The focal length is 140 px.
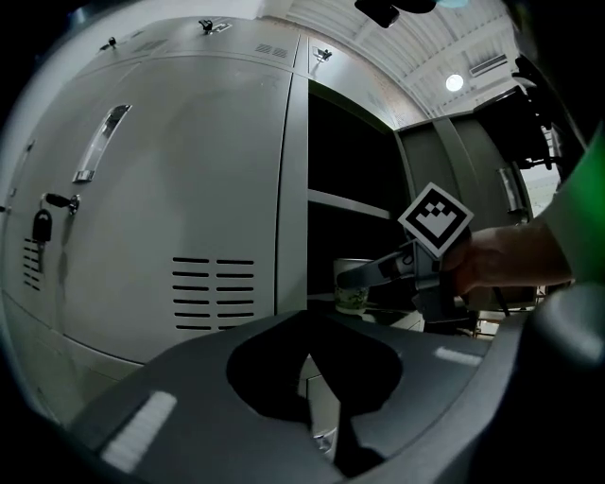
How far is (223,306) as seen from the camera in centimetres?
8.9

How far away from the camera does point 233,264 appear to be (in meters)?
0.098

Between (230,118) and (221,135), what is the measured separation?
0.095 ft

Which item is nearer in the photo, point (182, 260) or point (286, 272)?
point (182, 260)

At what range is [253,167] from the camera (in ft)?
0.387

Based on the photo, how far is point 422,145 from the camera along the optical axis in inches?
9.37

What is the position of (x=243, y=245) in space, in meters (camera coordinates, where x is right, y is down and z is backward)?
(-0.046, 0.004, -0.104)

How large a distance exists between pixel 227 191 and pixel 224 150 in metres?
0.043

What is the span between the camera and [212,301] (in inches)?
3.39

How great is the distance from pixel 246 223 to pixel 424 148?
0.397 metres

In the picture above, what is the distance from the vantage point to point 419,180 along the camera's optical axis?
0.249 meters

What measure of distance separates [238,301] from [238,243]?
0.043 metres

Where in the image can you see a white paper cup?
(350,299)

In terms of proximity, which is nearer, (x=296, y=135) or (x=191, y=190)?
(x=191, y=190)

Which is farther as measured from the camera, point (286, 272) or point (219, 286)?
point (286, 272)

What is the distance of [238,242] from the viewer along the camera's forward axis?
0.102 m

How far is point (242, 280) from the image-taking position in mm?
99

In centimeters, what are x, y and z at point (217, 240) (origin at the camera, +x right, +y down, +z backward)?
(-6.4, 0.0, -9.6)
